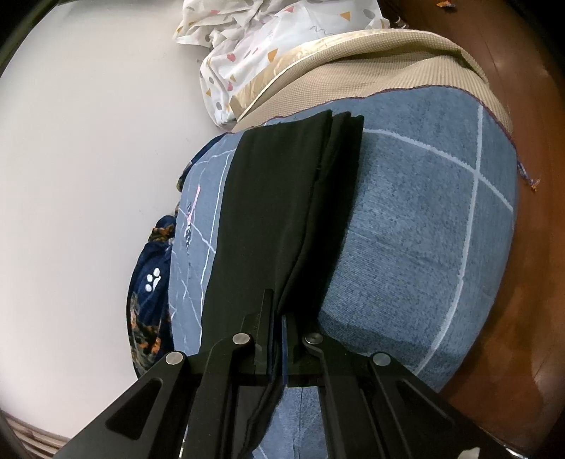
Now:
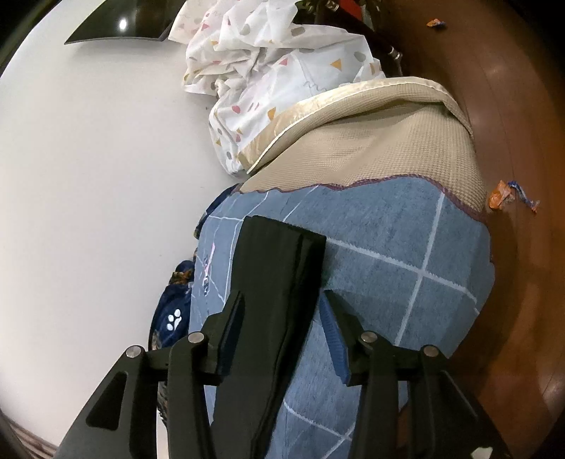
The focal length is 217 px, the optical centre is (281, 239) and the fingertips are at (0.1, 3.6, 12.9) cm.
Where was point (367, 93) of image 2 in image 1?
[381, 35]
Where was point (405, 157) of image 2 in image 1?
[433, 76]
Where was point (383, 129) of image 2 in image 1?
[396, 70]
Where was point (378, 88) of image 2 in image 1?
[393, 32]
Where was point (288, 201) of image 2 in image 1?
[295, 117]
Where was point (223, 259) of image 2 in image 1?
[209, 200]
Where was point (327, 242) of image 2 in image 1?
[363, 130]
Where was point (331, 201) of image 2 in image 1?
[354, 106]
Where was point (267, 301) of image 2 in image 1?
[275, 216]
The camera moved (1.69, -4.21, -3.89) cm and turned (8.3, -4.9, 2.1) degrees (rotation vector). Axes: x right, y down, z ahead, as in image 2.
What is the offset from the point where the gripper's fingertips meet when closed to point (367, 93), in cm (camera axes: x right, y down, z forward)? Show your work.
Match in image 1: (381, 35)
Lens distortion: too large to triangulate
Estimated depth ≈ 21.5 cm
Right of the camera ≈ 11.0 cm
Down from the camera ≈ -18.6 cm
From the fingertips = (right, down, depth) − fingertips = (11.0, -18.6, 21.5) − (0.1, 3.6, 12.9) = (10.9, -22.2, 8.6) cm
Between the fingers? no
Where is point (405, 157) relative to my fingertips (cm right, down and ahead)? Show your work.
Match in image 1: (433, 76)
Lens distortion: too large to triangulate
Estimated depth ≈ 14.6 cm
Right of the camera ≈ 10.0 cm
Down from the camera ≈ -6.6 cm
From the fingertips = (right, down, depth) − fingertips = (10.0, -6.6, 14.6) − (0.1, 3.6, 12.9) = (9.9, -10.2, 1.7) cm
Between the fingers? no
